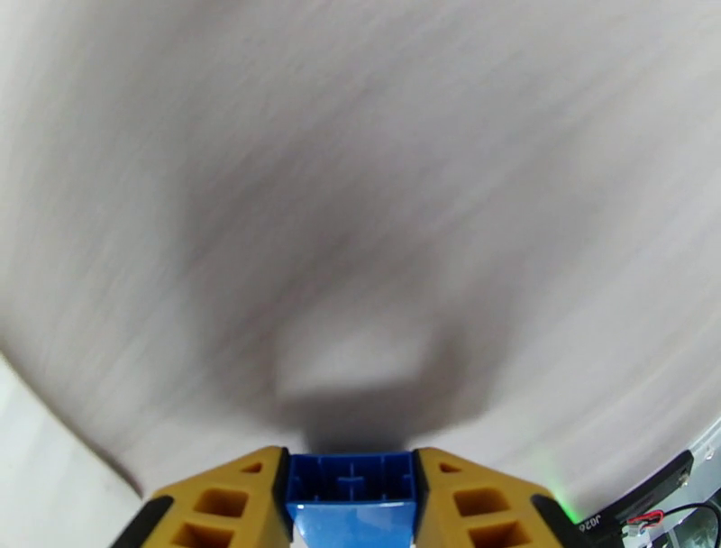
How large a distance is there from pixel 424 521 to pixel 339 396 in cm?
3.6

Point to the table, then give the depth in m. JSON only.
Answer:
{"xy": [360, 162], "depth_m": 0.060}

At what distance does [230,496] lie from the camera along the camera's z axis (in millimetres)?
68

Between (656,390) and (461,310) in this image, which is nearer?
(461,310)

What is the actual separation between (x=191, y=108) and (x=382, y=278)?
4.6 cm

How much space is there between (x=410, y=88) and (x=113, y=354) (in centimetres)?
9.0

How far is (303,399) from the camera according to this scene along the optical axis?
8.8cm

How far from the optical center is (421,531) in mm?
69

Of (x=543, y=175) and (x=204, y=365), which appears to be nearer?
(x=543, y=175)

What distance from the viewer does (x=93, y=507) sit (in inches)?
3.35

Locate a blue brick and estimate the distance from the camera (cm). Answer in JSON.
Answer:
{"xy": [350, 506], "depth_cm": 7.2}

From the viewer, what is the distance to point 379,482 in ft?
0.27

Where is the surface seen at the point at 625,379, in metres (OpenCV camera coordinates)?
(0.084, 0.031, 0.092)

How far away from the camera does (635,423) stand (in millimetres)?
107

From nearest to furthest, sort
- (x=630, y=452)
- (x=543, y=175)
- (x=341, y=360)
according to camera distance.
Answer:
(x=543, y=175), (x=341, y=360), (x=630, y=452)

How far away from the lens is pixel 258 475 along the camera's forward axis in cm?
7.3

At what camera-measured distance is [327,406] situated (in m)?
0.09

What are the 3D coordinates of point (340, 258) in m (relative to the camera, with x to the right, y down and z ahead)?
(-0.003, -0.004, 0.069)

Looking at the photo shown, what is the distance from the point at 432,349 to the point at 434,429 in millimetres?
30
